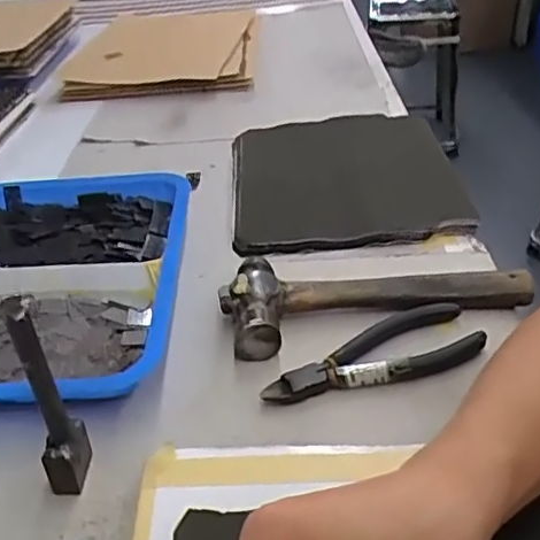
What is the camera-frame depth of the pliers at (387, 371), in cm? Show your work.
Opposite edges: (260, 393), (487, 336)
True span across the view ≈ 15.2 cm
Span in the image = √((487 − 260)² + (393 − 336)²) = 234 px
Focal length ≈ 660 px
Depth = focal length × true span / span in the image = 660 × 15.2 / 234 = 42.9 cm
